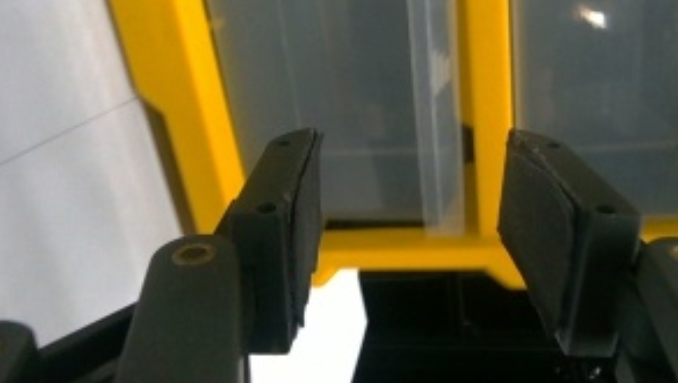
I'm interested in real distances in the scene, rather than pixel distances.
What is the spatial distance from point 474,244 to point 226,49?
10.4 centimetres

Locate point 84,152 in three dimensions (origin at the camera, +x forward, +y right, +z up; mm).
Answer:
(150, -73, 12)

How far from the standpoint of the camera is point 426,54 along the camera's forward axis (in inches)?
5.67

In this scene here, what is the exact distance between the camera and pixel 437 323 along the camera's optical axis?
1265 millimetres

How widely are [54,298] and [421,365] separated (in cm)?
121.8

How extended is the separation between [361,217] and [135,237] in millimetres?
75

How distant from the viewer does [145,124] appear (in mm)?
175

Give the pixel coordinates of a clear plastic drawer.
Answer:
(344, 54)

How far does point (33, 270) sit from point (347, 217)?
95 millimetres

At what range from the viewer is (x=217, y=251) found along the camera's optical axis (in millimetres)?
74

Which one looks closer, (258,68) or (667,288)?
(667,288)

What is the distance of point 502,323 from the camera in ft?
4.052

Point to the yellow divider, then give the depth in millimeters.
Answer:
(486, 54), 143 millimeters

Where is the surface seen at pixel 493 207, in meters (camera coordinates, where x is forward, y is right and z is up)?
(0.163, 0.050, -0.005)

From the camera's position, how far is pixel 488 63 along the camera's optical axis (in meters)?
0.144

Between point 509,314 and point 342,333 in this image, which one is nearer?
point 342,333

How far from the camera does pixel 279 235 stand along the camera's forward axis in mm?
76

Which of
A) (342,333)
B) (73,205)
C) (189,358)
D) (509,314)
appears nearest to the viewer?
(189,358)

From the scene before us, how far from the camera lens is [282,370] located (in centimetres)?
28.5
